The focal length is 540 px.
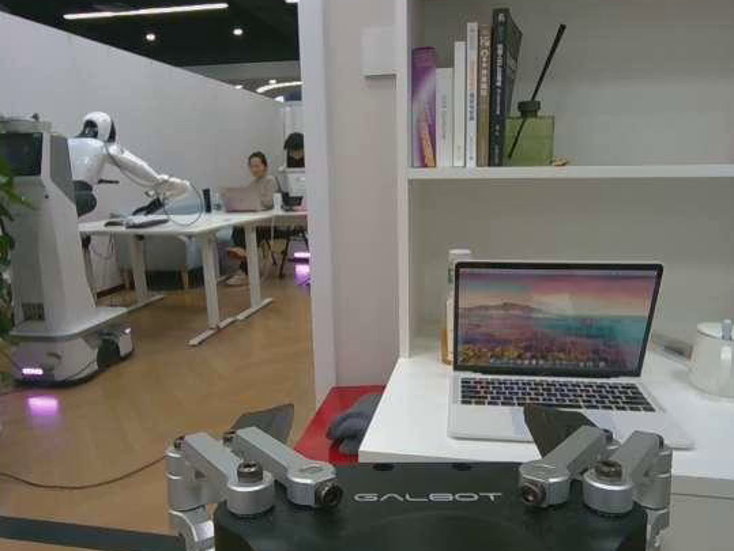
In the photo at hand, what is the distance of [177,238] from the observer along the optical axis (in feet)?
15.40

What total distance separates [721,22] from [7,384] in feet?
10.78

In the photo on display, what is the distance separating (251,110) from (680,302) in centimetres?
574.1

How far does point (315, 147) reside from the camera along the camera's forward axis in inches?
46.44

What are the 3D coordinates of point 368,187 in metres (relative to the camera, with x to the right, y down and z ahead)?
(0.004, -0.193, 1.184)

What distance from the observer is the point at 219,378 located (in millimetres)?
2828

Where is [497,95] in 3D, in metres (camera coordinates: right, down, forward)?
(0.222, -0.305, 0.910)

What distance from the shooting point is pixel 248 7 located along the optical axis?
5.72 metres

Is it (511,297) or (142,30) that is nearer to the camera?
(511,297)

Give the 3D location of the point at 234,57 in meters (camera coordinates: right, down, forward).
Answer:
(-1.503, -2.484, 6.219)

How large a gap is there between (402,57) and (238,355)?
256.6 cm

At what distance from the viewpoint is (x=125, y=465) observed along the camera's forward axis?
201.5 cm

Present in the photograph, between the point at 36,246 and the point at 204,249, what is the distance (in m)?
0.96

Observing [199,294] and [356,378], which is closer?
[356,378]

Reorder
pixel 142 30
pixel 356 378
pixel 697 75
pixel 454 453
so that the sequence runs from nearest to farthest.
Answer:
pixel 454 453 < pixel 697 75 < pixel 356 378 < pixel 142 30

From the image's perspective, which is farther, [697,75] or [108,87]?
[108,87]

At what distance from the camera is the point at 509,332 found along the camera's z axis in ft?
2.72

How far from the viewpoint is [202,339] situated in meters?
3.41

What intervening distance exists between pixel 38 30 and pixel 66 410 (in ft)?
9.41

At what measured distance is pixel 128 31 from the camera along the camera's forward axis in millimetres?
5669

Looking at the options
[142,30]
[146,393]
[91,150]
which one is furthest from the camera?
[142,30]

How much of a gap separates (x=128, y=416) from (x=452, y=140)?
6.911 ft

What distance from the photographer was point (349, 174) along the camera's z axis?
1187mm
